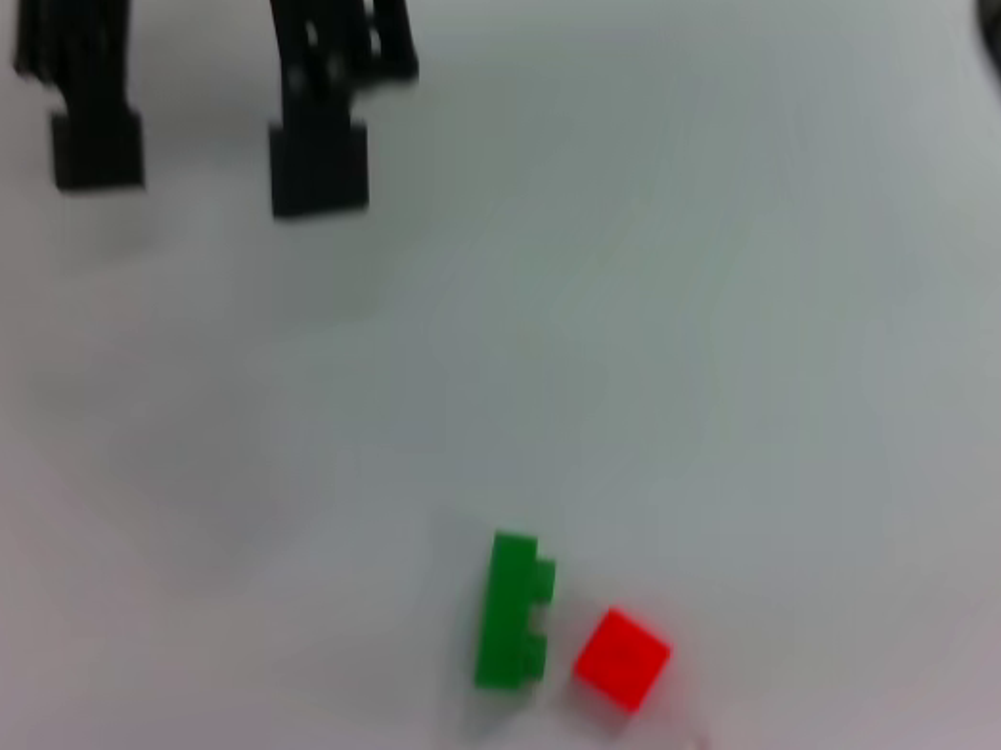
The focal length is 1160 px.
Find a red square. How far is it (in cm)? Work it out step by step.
Position in the image: (621, 662)
Edge pixels: (601, 692), (643, 630)
Apparent size = √((643 - 601)² + (692 - 630)²) = 75 px
Physical size ≈ 1.5 cm
Depth = focal length · physical size / apparent size = 1160 · 1.5 / 75 = 23.2 cm
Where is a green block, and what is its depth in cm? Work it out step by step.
Position in the image: (523, 578)
Edge pixels: (507, 689), (528, 538)
Apparent size = √((528 - 507)² + (689 - 538)²) = 152 px
Physical size ≈ 3.0 cm
Depth = focal length · physical size / apparent size = 1160 · 3.0 / 152 = 22.9 cm
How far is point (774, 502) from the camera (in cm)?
26.0
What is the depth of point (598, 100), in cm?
30.5
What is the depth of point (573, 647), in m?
0.251
